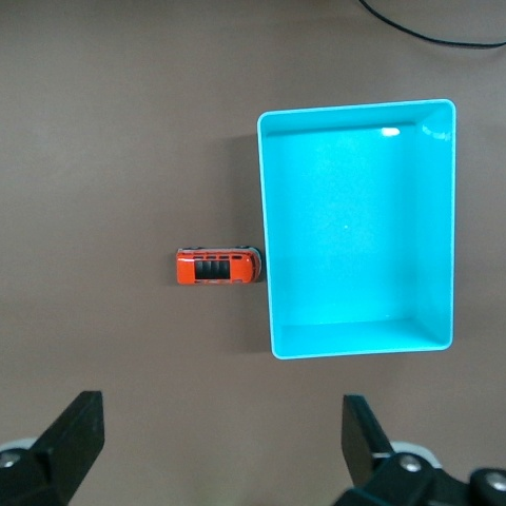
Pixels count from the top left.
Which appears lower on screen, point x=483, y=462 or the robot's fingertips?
Point x=483, y=462 is lower in the picture.
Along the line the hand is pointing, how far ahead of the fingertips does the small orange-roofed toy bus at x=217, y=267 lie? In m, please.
0.415 metres.
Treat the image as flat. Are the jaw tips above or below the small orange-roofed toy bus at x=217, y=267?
The jaw tips appear below the small orange-roofed toy bus at x=217, y=267 in the image.
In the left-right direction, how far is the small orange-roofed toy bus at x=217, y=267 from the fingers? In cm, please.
It's 3.5 centimetres to the left.
